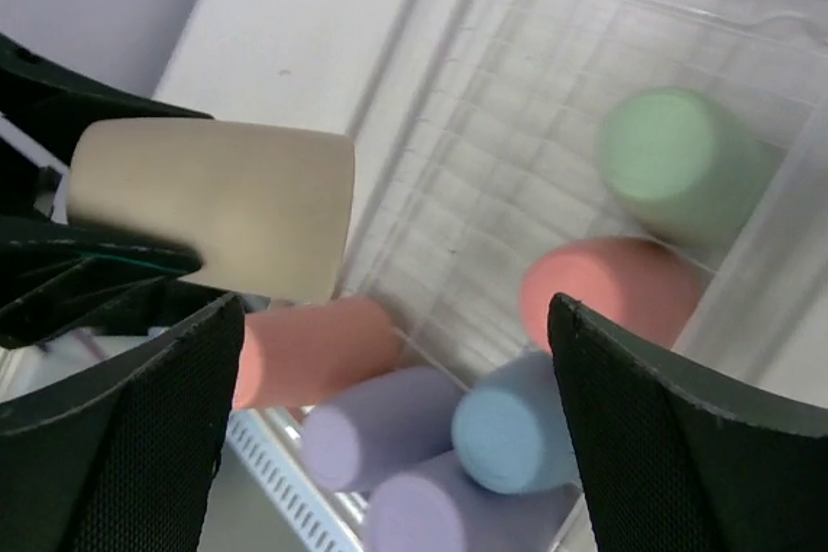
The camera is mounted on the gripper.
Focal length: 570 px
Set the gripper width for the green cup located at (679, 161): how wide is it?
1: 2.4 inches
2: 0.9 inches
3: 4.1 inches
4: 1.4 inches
1

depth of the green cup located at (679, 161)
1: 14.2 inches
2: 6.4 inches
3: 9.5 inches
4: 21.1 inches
3

